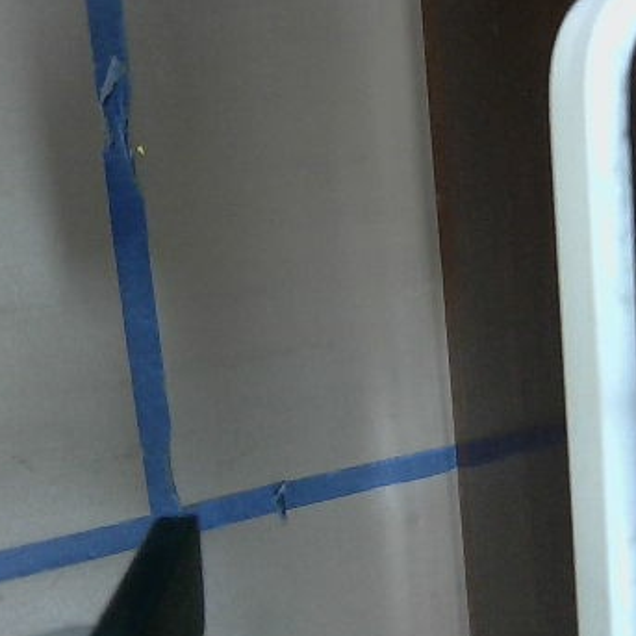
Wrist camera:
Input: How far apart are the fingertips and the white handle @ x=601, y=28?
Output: 3.7 inches
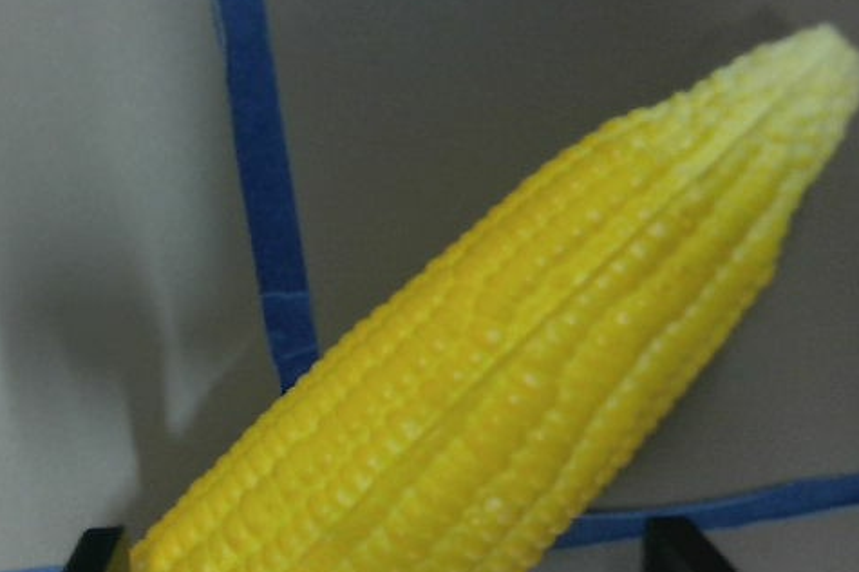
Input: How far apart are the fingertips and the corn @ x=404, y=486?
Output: 1.2 inches
